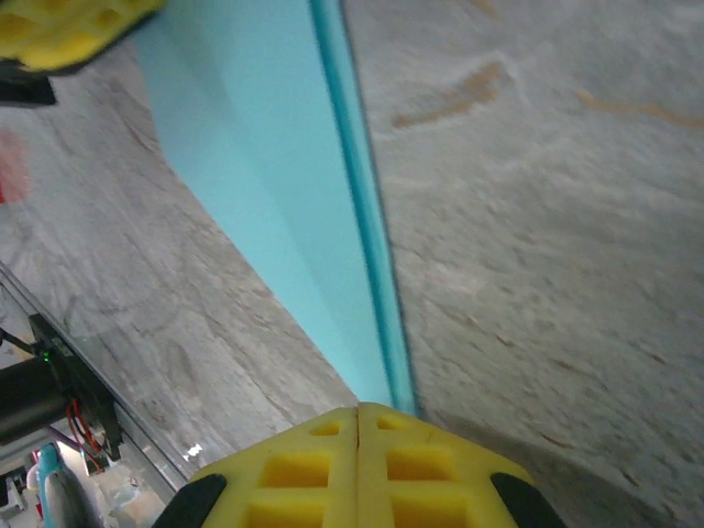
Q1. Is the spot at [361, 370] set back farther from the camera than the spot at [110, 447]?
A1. Nope.

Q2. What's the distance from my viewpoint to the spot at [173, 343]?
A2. Roughly 205 millimetres.

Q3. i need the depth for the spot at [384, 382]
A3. Roughly 107 millimetres.

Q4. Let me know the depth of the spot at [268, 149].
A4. Roughly 113 millimetres.

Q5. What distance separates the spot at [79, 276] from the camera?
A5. Roughly 289 millimetres.

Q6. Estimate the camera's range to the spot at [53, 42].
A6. Roughly 111 millimetres.

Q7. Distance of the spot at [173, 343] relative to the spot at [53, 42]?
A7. Roughly 135 millimetres.

